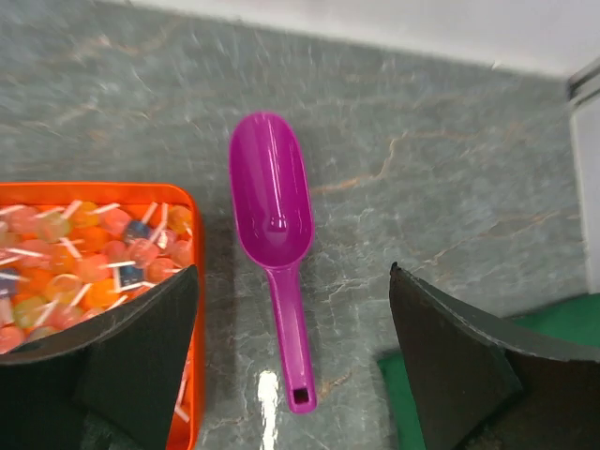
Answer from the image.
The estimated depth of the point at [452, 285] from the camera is 0.335 m.
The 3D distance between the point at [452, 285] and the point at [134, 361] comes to 0.306 m.
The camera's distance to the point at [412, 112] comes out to 0.368 m.
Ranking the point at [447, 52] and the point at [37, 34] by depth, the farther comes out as the point at [447, 52].
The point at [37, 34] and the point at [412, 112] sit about 0.352 m from each other.
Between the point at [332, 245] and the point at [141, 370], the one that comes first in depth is the point at [141, 370].
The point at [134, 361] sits 0.090 m from the camera.
